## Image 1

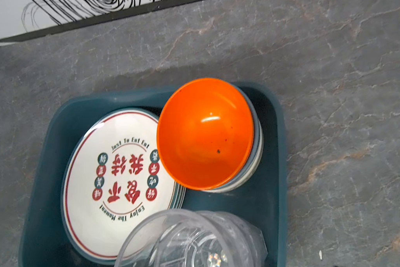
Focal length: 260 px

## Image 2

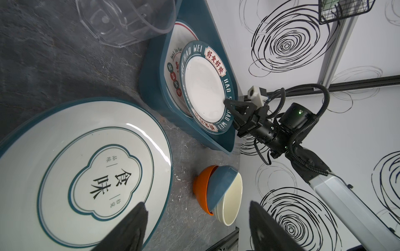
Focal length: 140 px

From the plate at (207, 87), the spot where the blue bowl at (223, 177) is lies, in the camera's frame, 3 cm right, 20 cm down and 3 cm back.
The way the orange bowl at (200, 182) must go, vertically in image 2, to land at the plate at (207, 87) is up.
